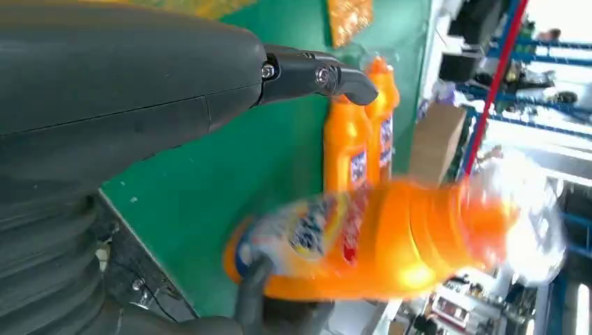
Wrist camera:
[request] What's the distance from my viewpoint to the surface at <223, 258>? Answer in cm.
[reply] It's about 36.4 cm away.
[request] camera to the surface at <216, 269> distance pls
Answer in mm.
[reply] Maybe 363 mm.
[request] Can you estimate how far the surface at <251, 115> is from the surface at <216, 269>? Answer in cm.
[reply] I'd say 19.1 cm.
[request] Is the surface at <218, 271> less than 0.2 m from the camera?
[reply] No
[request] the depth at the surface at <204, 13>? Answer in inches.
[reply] Depth: 9.7 in.
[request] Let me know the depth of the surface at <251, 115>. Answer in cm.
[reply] It's 33.0 cm away.
